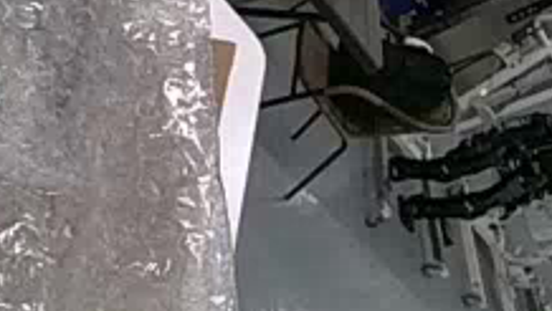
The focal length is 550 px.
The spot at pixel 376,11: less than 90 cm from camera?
nope

